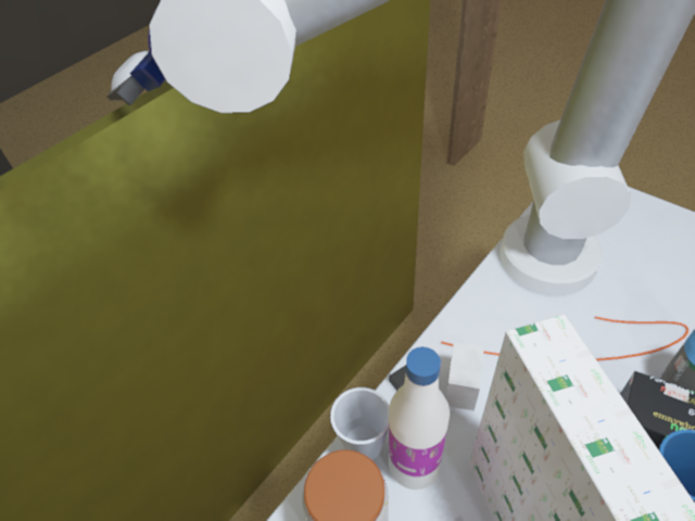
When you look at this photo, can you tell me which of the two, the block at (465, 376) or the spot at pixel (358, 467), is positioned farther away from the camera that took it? It's the block at (465, 376).
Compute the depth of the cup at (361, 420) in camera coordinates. Roughly 68.5cm.
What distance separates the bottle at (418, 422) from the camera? 52.8cm or so.
